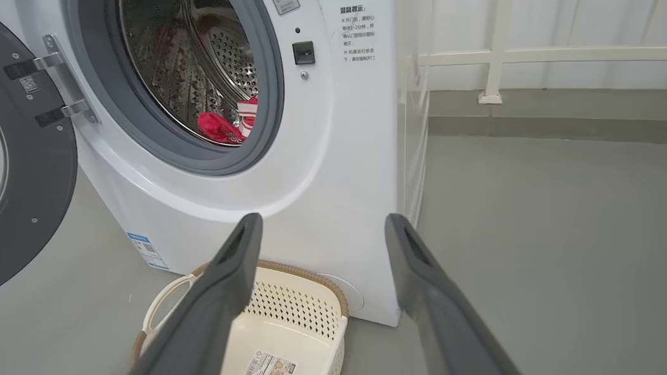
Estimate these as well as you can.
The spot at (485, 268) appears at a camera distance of 65.4 centimeters.
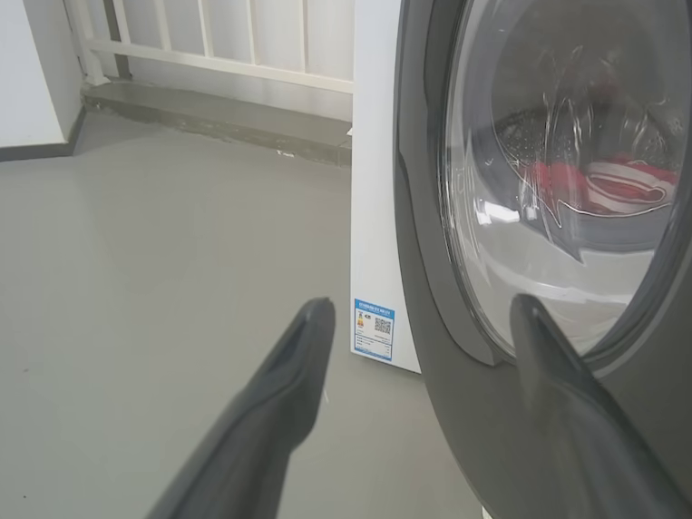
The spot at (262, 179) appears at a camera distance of 142.2 centimeters.
